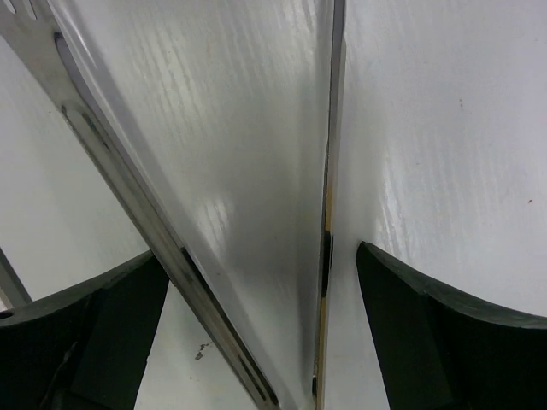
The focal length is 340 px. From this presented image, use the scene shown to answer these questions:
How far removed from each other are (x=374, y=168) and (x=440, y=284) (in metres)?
0.057

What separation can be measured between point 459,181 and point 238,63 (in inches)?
3.97

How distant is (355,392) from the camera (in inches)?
6.88

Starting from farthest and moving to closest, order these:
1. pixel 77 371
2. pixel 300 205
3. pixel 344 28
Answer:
pixel 300 205 > pixel 344 28 > pixel 77 371

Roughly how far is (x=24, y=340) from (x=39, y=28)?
0.120m

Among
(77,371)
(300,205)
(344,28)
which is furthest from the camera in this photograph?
(300,205)

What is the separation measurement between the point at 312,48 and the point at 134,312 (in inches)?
4.44

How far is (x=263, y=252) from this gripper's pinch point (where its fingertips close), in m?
0.003

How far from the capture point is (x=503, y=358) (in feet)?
0.176

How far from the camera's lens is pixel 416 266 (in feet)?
0.497

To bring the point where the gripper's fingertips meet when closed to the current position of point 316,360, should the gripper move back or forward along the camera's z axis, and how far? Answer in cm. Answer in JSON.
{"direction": "forward", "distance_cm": 2.0}

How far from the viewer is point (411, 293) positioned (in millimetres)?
90

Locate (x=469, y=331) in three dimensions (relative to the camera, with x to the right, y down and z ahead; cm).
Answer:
(3.7, 2.3, 6.3)

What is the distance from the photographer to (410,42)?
124mm

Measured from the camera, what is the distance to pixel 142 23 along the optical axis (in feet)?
0.410

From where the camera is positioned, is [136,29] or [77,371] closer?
[77,371]

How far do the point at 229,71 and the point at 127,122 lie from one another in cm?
4.6

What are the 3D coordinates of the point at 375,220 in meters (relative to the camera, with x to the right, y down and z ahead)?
(0.043, 0.006, 0.146)

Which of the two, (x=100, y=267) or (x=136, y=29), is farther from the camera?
(x=100, y=267)

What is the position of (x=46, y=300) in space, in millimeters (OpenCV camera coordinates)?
(-60, 24, 88)

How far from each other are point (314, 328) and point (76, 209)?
0.403 ft

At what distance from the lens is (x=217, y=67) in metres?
0.129

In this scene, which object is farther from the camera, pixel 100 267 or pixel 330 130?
pixel 100 267

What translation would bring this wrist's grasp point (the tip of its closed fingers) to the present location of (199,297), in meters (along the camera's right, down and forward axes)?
(-0.031, 0.024, 0.011)

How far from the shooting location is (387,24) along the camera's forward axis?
122mm

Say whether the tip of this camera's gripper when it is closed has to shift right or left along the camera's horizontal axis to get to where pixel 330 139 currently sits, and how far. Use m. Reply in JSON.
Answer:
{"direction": "right", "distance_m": 0.027}

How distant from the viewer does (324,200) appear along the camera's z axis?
143 millimetres
